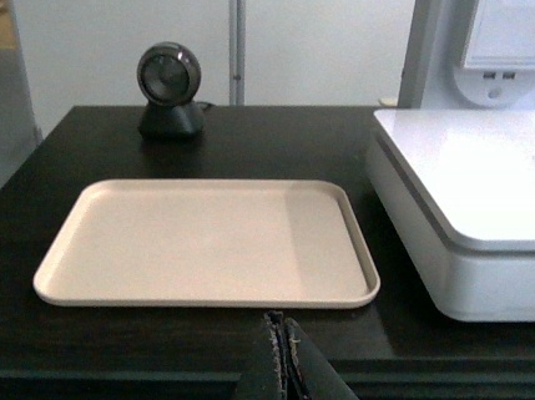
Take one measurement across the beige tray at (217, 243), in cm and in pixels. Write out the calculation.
Actual size ≈ 30.7 cm
Endpoints: (54, 242), (365, 244)
Apparent size = √((365 - 54)² + (244 - 242)²) = 311 px
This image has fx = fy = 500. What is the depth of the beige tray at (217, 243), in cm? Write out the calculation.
Distance = focal length × actual size / apparent size = 500 × 30.7 / 311 = 49.4 cm
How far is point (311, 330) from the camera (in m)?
0.408
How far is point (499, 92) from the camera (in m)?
0.657
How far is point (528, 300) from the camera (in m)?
0.378
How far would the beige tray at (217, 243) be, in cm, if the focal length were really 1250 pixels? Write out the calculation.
Distance = focal length × actual size / apparent size = 1250 × 30.7 / 311 = 123.4 cm
